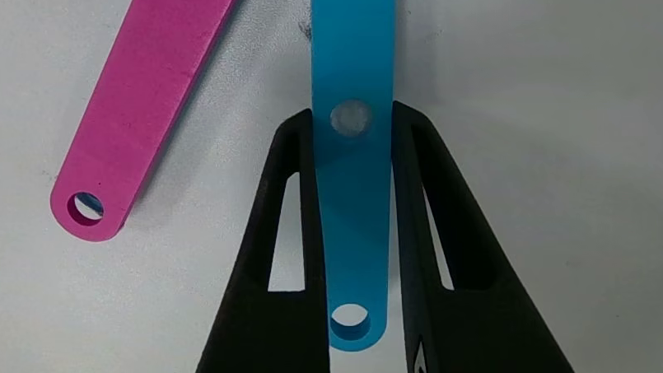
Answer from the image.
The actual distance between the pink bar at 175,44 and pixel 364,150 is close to 4.9 centimetres.
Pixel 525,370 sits 7.7 centimetres from the camera.
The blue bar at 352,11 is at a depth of 11.3 centimetres.
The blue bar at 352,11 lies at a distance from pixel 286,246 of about 6.7 centimetres.
